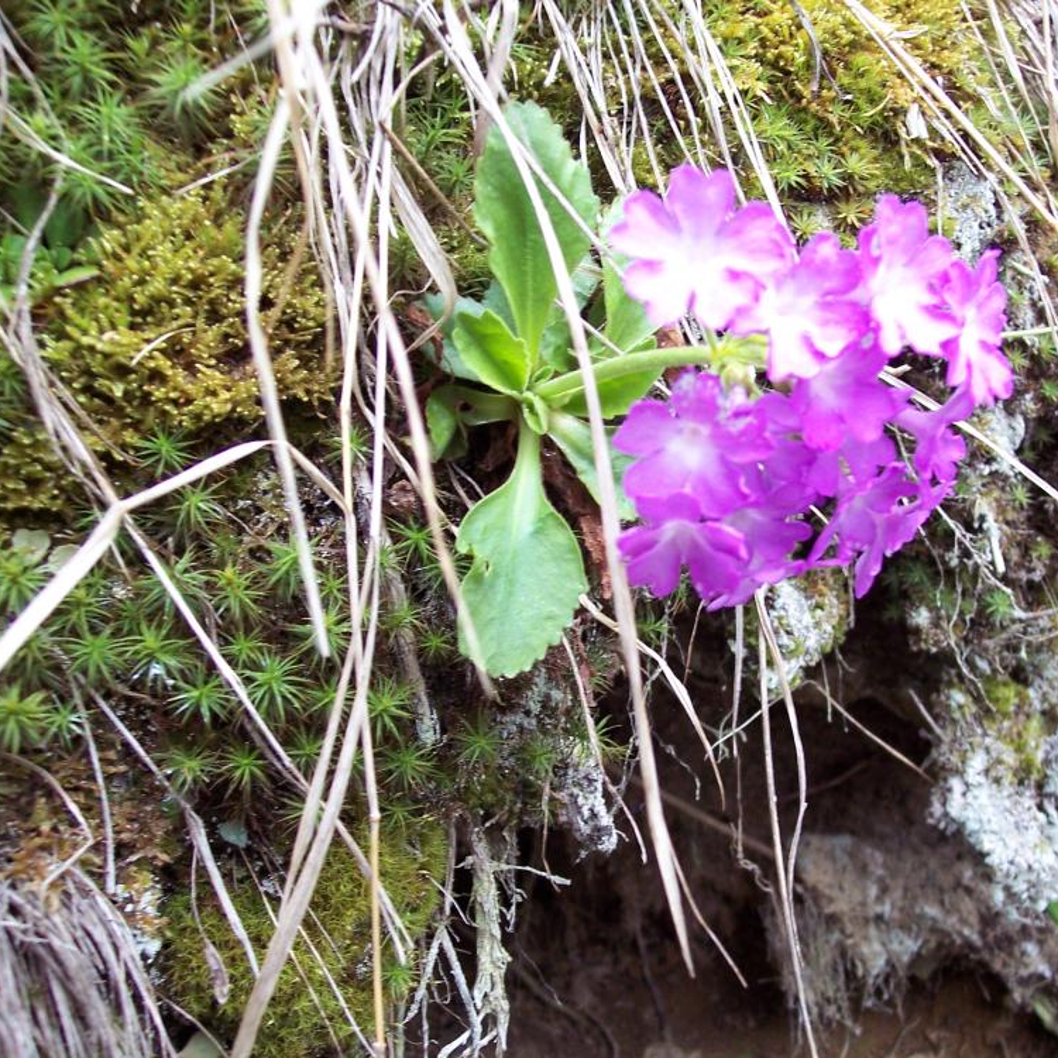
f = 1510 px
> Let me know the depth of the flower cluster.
19.2 cm
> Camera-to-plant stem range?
22.2 cm
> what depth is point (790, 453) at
19.8 cm
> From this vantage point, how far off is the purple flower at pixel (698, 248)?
19.1 cm
